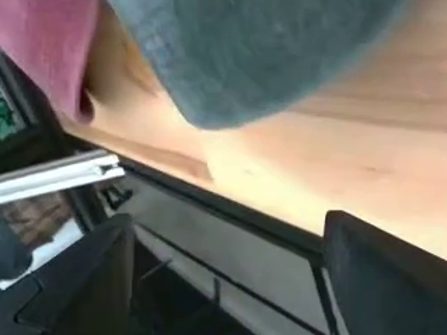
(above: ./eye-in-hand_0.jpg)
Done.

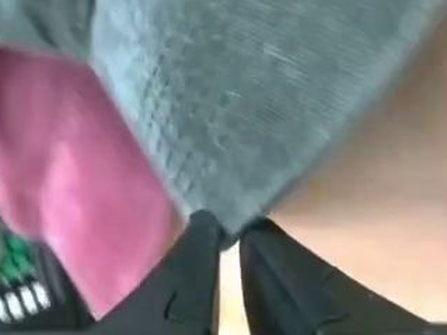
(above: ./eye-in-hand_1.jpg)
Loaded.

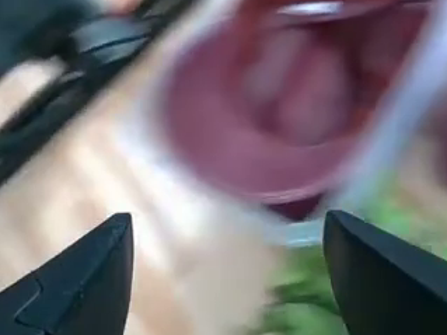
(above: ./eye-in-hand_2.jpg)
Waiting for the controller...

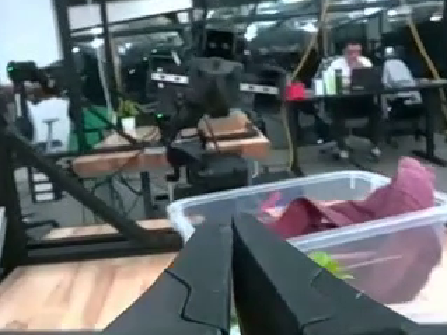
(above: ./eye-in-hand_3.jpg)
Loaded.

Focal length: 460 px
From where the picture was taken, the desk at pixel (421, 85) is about 170.7 in away.
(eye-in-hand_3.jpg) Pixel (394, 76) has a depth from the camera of 176.5 in.
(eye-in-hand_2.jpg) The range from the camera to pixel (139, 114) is 21.8 in.
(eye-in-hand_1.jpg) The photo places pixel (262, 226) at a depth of 3.8 in.
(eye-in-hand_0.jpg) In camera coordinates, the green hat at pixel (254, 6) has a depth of 4.4 in.
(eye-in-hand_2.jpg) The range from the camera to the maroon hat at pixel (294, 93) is 14.2 in.
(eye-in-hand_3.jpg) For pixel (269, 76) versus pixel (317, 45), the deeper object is pixel (317, 45).
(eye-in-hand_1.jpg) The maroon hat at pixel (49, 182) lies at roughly 8.7 in from the camera.
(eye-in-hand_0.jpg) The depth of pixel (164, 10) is 4.8 in.
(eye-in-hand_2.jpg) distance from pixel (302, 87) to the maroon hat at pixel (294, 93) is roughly 0.3 in
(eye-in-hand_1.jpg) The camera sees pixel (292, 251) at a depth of 3.3 in.
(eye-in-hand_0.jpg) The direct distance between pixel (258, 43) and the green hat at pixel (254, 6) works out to 0.4 in.
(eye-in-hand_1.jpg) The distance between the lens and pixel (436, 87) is 4.1 in.
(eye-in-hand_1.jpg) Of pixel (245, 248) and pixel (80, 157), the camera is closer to pixel (245, 248).
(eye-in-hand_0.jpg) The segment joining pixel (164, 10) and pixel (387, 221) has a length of 4.1 in.
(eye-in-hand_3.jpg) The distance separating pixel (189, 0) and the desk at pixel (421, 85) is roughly 96.0 in.
